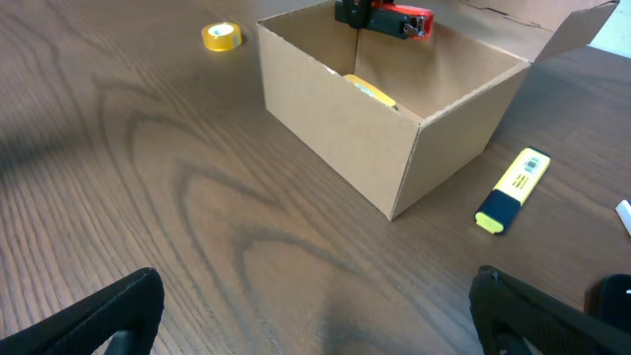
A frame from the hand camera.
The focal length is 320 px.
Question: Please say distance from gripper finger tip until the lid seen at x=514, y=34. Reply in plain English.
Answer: Straight-line range from the fingertips to the lid seen at x=514, y=34: 12.1 inches.

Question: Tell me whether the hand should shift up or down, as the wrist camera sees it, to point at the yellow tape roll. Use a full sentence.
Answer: For the fingers to point right at the yellow tape roll, the wrist-cam view says move up.

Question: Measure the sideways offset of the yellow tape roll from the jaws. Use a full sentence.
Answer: Seen from the wrist camera, the yellow tape roll is offset from the fingertips by 5.3 inches to the left.

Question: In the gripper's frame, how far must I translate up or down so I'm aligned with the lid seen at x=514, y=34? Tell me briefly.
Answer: The gripper should go 2.7 inches up.

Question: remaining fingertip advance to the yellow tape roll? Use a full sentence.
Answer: Looking down the gripper's axis, the fingertips are behind the yellow tape roll by 16.6 inches.

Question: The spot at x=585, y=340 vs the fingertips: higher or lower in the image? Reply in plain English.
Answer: The spot at x=585, y=340 is lower in the image.

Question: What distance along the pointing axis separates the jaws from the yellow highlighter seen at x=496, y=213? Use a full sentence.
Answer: Counting only the direction the gripper points, the yellow highlighter seen at x=496, y=213 is ahead of the jaw tips by 5.8 inches.

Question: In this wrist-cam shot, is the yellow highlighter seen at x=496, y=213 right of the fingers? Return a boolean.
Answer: true

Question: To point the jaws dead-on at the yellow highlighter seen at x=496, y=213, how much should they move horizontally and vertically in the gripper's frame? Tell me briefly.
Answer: Shift 5.7 inches to the right and 2.4 inches down.

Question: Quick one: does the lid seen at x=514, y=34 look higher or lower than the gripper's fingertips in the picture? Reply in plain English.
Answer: The lid seen at x=514, y=34 is higher in the picture.

